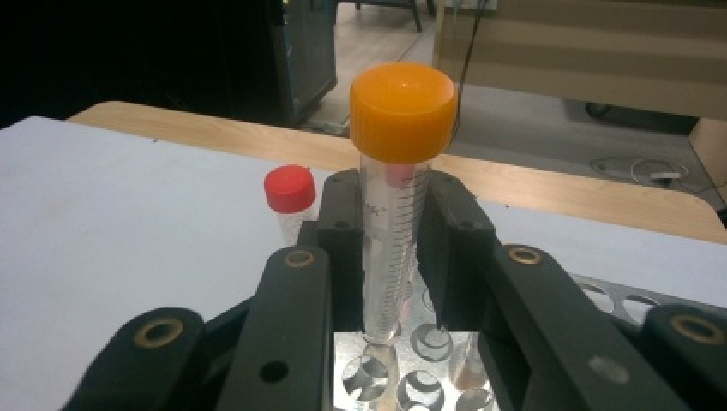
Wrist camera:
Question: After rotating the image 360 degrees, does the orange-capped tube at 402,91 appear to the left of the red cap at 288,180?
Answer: No.

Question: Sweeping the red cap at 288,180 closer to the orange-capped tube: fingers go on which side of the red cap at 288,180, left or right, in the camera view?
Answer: Left.

